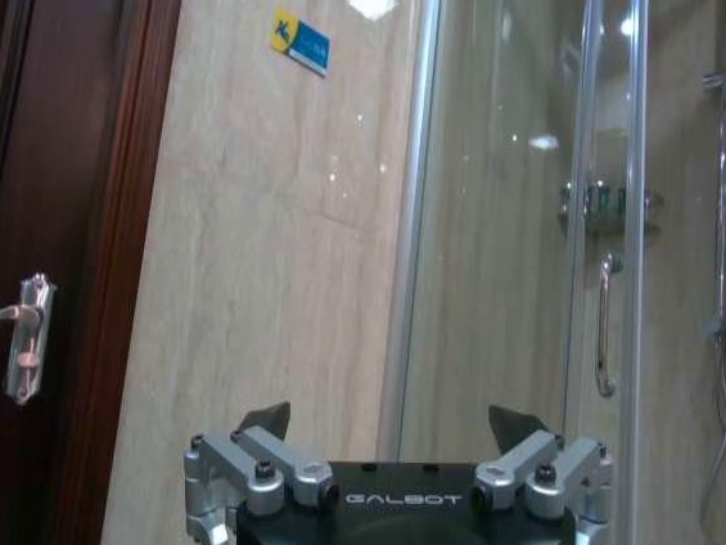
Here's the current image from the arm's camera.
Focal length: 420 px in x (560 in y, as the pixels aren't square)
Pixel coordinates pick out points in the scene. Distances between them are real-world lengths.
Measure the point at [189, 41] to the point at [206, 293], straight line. 31.1 cm
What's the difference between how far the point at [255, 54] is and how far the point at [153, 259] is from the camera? 10.5 cm
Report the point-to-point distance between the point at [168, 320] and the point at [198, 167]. 19.1 cm
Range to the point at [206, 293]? 68.9 cm
